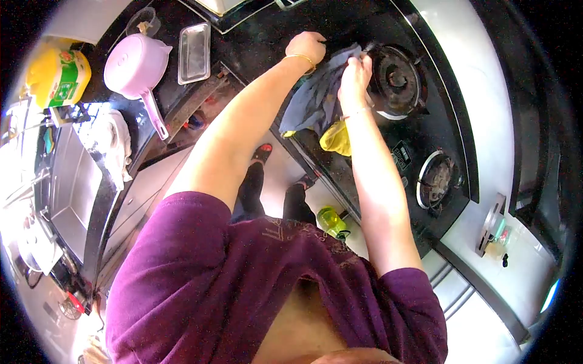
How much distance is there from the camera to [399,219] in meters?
0.251

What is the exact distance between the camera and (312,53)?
0.285m

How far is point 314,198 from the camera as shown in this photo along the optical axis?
150.1cm

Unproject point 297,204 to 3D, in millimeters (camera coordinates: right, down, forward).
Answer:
(79, 103, 1095)

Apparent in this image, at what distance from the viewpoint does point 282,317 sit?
16.1 cm

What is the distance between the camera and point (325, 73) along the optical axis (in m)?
0.331

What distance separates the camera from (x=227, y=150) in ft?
0.684

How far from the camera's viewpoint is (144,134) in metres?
0.367

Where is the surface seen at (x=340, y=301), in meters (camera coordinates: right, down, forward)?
(0.062, 0.127, 0.173)

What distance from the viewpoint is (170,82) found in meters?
0.336

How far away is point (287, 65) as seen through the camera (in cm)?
26.7

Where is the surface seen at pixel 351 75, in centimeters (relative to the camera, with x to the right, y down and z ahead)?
(12.8, -21.4, 29.5)
